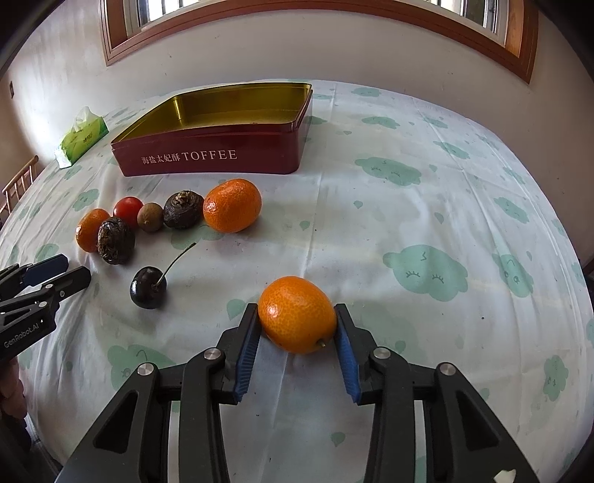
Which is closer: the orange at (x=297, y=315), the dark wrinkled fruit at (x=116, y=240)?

orange

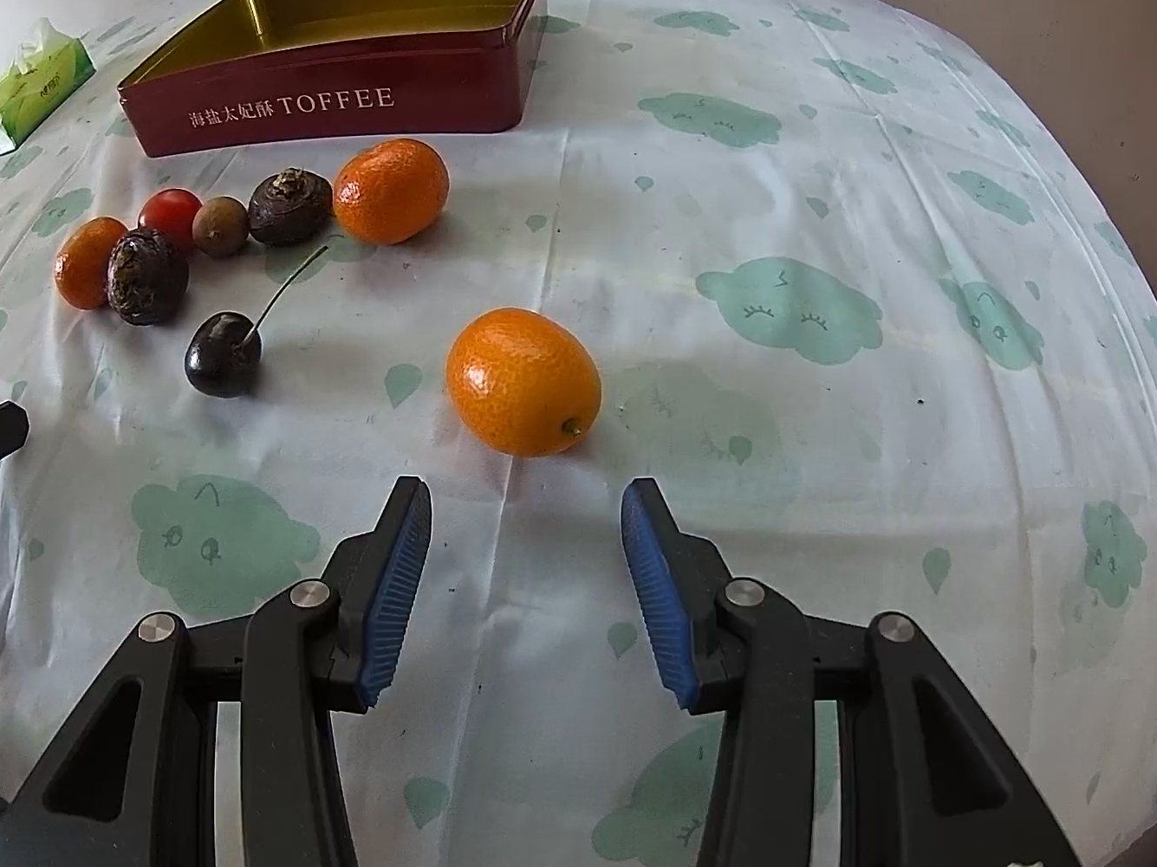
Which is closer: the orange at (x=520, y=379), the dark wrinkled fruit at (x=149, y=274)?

orange

